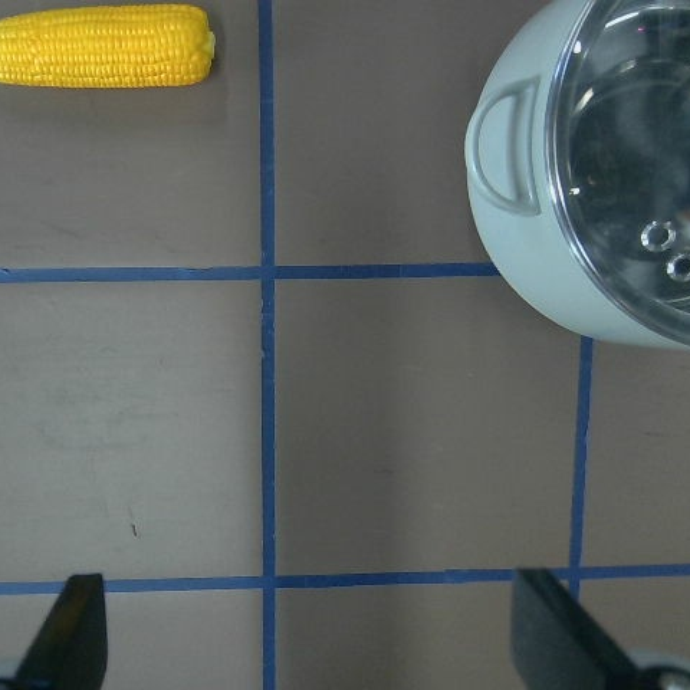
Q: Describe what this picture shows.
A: A gripper is above a grey-brown surface marked with a blue tape grid, with an ear of yellow corn at the top left and a pale pot with a clear lid at the top right.
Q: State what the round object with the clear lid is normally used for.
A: Cooking food.
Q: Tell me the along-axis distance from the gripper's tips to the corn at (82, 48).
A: Roughly 28.6 cm.
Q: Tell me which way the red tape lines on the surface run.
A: The tape is blue, not red; it runs both ways in a grid.
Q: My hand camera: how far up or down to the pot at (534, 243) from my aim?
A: Up by 9.3 cm.
